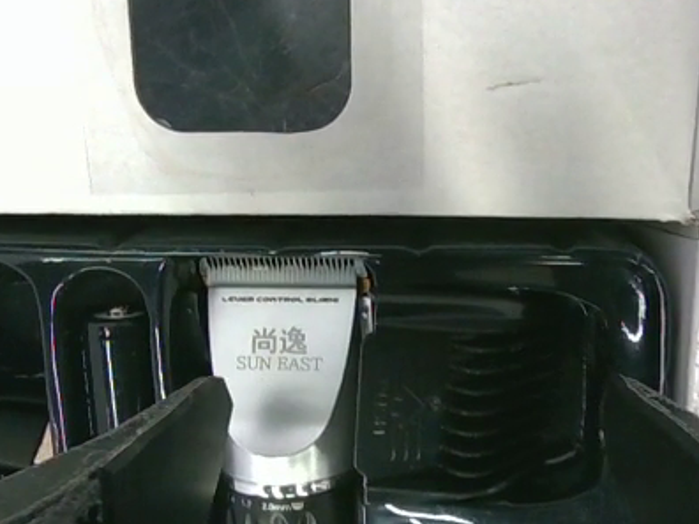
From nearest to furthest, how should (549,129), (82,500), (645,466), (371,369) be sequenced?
1. (82,500)
2. (645,466)
3. (549,129)
4. (371,369)

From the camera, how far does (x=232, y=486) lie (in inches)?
6.84

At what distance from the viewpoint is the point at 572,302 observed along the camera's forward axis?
0.502 ft

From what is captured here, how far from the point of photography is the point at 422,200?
144 millimetres

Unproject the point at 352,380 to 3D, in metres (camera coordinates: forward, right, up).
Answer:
(0.172, 0.001, -0.030)

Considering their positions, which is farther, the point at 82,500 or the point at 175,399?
the point at 175,399

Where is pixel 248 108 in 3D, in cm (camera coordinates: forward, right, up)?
(14.6, -2.0, 3.1)

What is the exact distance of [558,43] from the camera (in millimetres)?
135

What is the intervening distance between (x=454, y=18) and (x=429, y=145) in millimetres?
25

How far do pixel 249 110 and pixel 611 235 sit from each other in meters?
0.083

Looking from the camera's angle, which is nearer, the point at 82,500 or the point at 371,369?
the point at 82,500

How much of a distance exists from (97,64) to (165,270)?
0.158ft

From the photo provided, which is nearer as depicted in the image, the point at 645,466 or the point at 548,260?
the point at 645,466

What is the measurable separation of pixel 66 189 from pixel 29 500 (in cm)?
8.3

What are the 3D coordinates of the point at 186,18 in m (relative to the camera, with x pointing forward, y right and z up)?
(0.145, -0.032, 0.049)

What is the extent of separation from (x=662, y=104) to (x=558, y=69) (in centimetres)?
2.2

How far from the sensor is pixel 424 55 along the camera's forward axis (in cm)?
13.9

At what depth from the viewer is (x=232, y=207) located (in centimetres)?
15.0

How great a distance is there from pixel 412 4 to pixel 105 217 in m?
0.088

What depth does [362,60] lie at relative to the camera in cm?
14.1

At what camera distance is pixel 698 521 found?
0.094 meters

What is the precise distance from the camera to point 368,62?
0.141m

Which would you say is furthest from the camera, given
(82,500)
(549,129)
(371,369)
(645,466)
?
(371,369)
